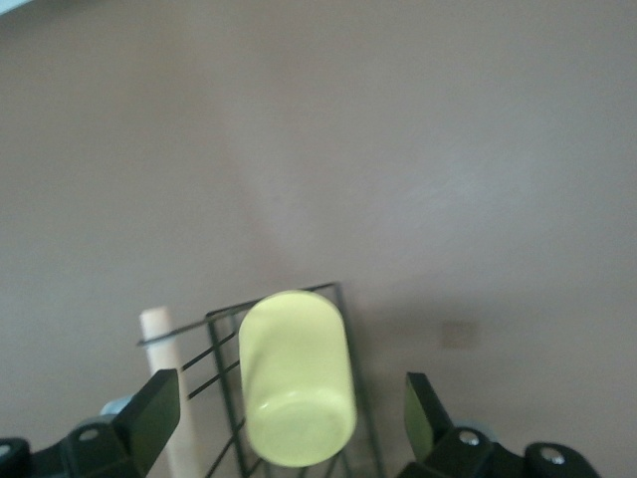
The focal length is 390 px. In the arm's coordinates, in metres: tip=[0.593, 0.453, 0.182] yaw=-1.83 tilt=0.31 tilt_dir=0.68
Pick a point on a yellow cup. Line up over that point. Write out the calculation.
Yellow cup: at (297, 376)
Going straight down, the gripper lands at: (304, 371)
Error right in the picture ≈ -0.004 m
Error up in the picture ≈ -0.002 m
Picture right, in the arm's axes = (cos(yaw), sin(yaw)) = (cos(-1.83), sin(-1.83)) = (-0.256, -0.967)
Picture up, in the arm's axes = (-sin(yaw), cos(yaw)) = (0.967, -0.256)
Move = error right × picture right + error up × picture up = -0.004 × (-0.256, -0.967) + (-0.002) × (0.967, -0.256) = (-0.001, 0.004) m
Target = tip + move = (0.593, 0.453) + (-0.001, 0.004) = (0.592, 0.457) m
Distance to move = √((-0.001)² + 0.004²) = 0.004 m
Lined up before the move (within 0.02 m)? 0.004 < 0.02, so yes
